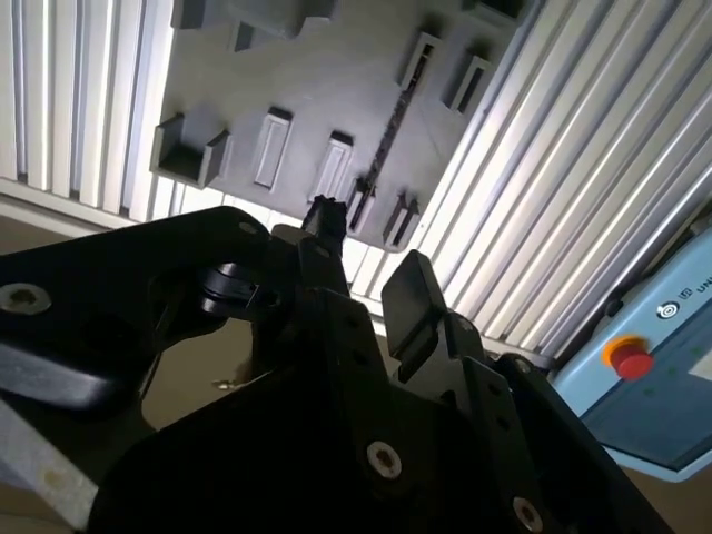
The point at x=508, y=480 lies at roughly 6.8cm from the camera.
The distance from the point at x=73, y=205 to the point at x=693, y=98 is 47.8cm.
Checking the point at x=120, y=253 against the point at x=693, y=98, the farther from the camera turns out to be the point at x=693, y=98.
